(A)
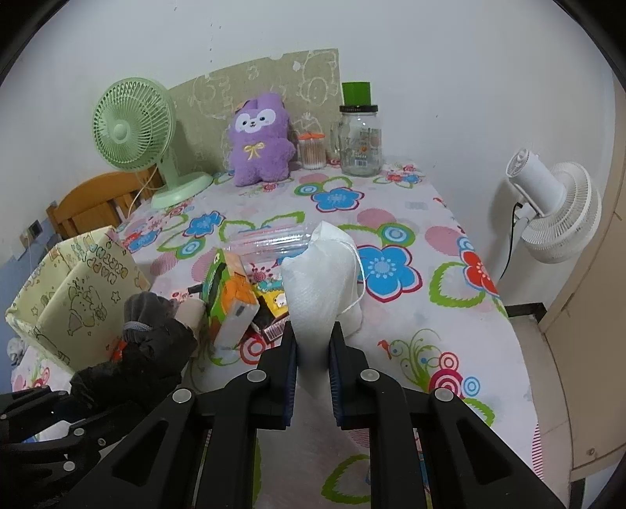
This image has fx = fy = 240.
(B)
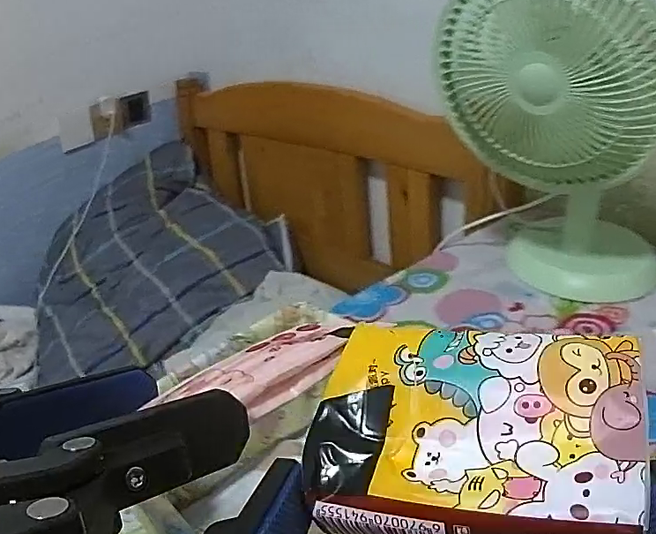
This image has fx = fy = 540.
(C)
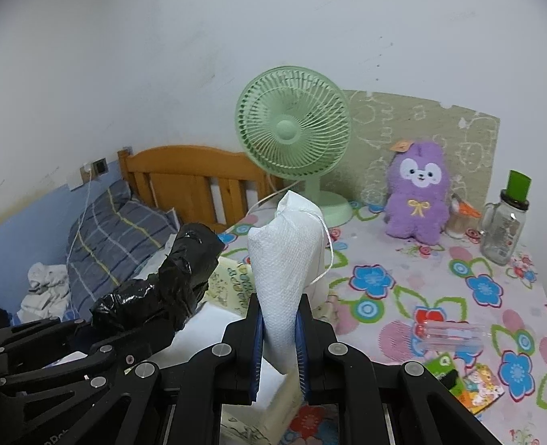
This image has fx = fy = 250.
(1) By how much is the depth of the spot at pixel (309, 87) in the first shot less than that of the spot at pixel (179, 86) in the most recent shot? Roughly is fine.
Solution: 33 centimetres
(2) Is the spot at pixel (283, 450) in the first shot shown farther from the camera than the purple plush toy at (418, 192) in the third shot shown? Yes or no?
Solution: no
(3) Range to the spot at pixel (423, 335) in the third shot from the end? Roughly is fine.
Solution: 18 centimetres
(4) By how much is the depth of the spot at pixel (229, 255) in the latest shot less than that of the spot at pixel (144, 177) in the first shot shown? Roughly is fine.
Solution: 11 centimetres
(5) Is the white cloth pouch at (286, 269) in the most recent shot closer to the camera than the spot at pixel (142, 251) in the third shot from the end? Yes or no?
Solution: yes
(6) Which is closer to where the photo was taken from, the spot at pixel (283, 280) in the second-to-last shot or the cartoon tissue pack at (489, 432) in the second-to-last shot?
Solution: the cartoon tissue pack at (489, 432) in the second-to-last shot
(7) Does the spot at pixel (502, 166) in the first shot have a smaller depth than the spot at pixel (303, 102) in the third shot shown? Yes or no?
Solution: no
